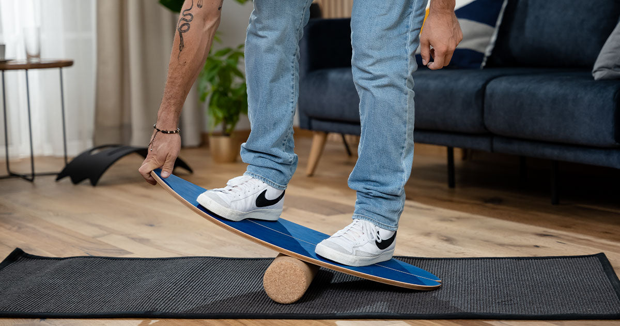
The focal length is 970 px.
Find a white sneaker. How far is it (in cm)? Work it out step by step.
Position in the image: (244, 199)
Edge pixels: (196, 198), (283, 201)
Apparent size = √((283 − 196)² + (201 − 198)²) = 87 px
Actual size ≈ 24.0 cm
Depth = focal length × actual size ÷ apparent size = 970 × 24.0 ÷ 87 = 267.6 cm
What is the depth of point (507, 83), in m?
3.640
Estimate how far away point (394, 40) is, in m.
2.545
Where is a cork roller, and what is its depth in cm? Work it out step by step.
Position in the image: (288, 279)
Edge pixels: (264, 291), (315, 265)
Apparent size = √((315 − 264)² + (291 − 265)²) = 57 px
Actual size ≈ 15.1 cm
Depth = focal length × actual size ÷ apparent size = 970 × 15.1 ÷ 57 = 257.0 cm
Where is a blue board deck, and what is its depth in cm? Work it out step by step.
Position in the image: (298, 241)
Edge pixels: (152, 174), (434, 288)
Apparent size = √((434 − 152)² + (288 − 174)²) = 304 px
Actual size ≈ 83.2 cm
Depth = focal length × actual size ÷ apparent size = 970 × 83.2 ÷ 304 = 265.5 cm
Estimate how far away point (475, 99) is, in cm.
373.5
